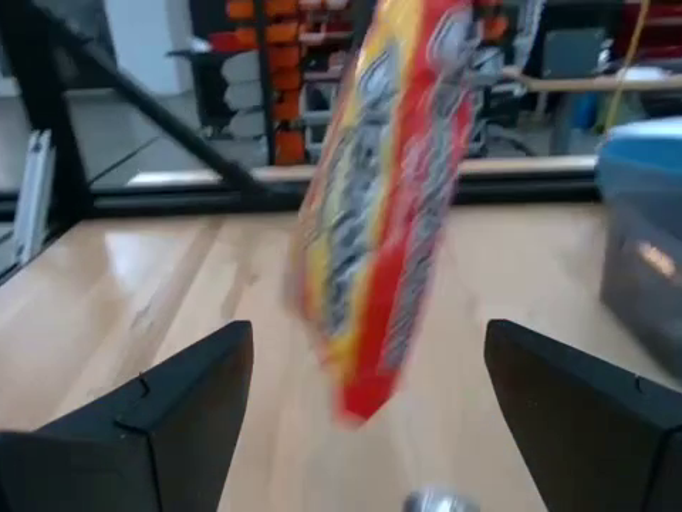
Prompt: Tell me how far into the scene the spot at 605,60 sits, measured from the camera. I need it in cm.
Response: 200.3 centimeters

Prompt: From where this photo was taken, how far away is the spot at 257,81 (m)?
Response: 2.460 meters

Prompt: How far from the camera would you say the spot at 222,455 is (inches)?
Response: 3.3 inches

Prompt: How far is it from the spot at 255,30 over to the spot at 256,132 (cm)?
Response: 53.1 centimeters

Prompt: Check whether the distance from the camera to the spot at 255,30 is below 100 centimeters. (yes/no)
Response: no

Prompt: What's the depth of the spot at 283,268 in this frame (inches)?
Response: 16.8 inches

